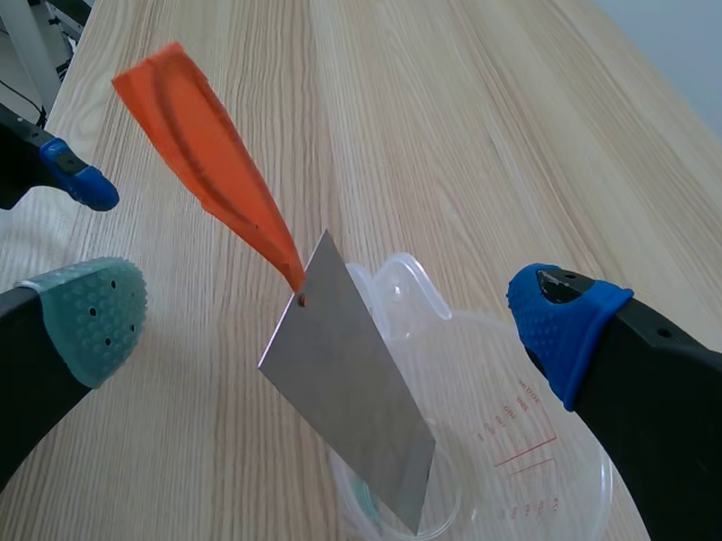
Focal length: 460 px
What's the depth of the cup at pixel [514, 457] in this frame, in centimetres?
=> 19.5 centimetres
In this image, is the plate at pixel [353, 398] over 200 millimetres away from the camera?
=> no
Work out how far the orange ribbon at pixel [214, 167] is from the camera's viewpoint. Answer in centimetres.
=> 9.2 centimetres
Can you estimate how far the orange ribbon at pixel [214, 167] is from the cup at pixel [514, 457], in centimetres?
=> 17.4 centimetres
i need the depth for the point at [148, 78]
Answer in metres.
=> 0.079 metres
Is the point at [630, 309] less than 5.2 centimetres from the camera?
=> no
